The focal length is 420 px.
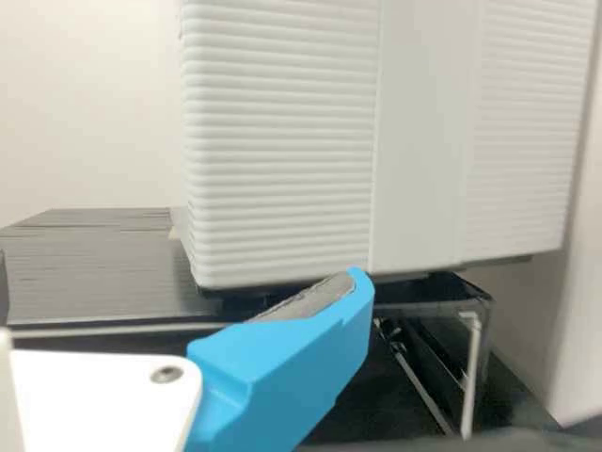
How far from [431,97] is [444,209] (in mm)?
84

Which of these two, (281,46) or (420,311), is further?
(420,311)

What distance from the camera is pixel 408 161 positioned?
12.15 inches

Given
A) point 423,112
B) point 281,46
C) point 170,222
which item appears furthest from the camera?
point 170,222

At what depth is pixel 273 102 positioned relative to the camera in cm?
27.4

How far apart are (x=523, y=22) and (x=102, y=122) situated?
0.856m

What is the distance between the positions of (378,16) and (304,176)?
0.114 m

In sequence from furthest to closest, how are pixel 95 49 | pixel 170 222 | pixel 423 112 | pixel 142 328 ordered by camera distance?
1. pixel 95 49
2. pixel 170 222
3. pixel 142 328
4. pixel 423 112

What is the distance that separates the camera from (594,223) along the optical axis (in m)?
0.357

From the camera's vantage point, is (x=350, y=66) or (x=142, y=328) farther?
(x=142, y=328)

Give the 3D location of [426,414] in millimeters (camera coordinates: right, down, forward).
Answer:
(141, 211, 476)

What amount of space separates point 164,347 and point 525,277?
359 mm

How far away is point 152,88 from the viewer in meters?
0.923

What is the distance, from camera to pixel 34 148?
91.5cm

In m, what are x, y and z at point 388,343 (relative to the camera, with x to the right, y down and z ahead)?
(0.132, 0.176, 0.634)

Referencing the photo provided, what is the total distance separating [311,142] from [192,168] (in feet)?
0.266

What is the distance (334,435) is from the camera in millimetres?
445

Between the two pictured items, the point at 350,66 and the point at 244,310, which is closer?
the point at 350,66

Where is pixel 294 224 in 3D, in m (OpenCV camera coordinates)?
(-0.004, -0.001, 0.297)

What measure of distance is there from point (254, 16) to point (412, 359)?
18.35 inches

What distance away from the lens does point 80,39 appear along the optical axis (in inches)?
34.64

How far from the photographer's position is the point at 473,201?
0.332 meters

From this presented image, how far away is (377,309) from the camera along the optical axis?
363 millimetres
